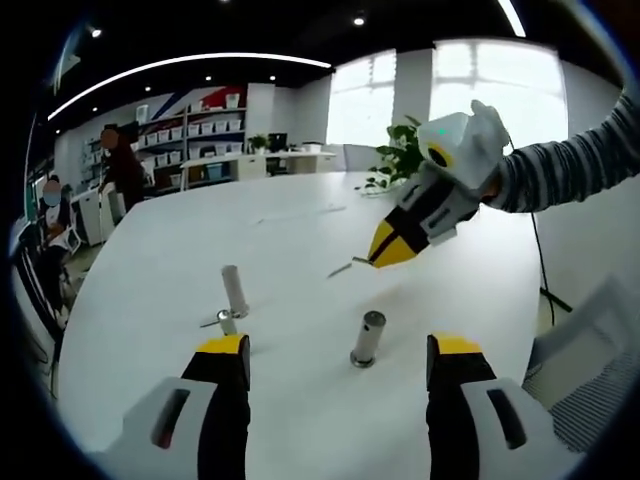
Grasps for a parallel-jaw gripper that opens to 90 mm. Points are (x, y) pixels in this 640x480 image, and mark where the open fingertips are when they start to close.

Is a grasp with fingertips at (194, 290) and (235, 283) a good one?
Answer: No

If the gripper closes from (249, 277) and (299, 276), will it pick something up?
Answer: No

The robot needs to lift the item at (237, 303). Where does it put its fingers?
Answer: [[217, 293], [250, 287]]

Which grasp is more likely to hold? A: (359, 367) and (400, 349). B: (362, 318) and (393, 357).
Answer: B

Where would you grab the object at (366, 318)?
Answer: [[347, 346], [387, 332]]

